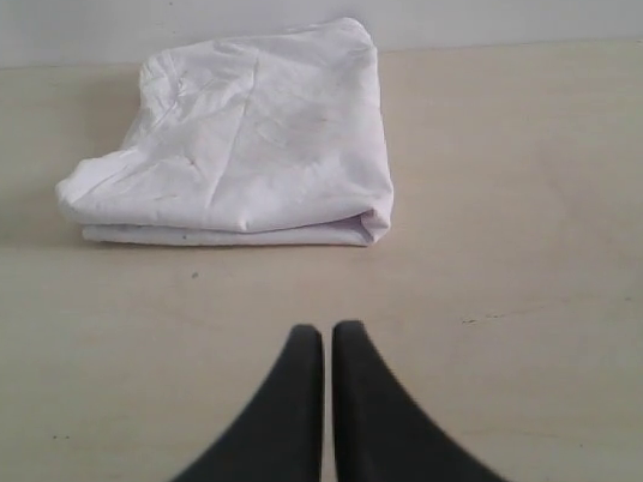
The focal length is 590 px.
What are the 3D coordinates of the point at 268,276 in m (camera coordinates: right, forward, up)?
(-0.035, 0.388, -0.023)

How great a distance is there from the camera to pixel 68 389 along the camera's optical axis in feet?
1.10

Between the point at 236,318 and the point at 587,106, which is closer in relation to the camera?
the point at 236,318

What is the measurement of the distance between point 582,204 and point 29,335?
372 millimetres

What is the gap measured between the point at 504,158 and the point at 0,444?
38.2 cm

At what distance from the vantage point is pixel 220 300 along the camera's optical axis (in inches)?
14.79

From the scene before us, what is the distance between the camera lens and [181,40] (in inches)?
25.63

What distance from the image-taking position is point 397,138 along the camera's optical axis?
1.641 ft

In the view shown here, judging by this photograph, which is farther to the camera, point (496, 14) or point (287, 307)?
point (496, 14)

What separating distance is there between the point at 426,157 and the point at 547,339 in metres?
0.19

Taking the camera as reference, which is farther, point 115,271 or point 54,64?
point 54,64

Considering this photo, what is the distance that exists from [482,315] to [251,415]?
281mm

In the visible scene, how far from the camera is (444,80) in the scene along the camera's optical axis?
1.878ft

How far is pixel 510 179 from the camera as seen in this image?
1.450 ft

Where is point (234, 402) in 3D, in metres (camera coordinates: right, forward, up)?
(-0.046, 0.318, -0.085)

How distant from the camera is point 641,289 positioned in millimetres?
349

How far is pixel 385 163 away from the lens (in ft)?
1.41

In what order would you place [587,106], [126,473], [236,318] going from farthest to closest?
[587,106], [236,318], [126,473]

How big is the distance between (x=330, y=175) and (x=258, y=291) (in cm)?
10.2

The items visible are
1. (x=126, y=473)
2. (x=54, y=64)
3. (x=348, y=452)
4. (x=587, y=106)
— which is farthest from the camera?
(x=54, y=64)

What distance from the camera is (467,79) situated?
0.57 metres

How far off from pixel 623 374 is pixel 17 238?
16.20 inches

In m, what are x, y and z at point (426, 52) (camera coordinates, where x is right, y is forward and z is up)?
(0.113, 0.627, 0.203)
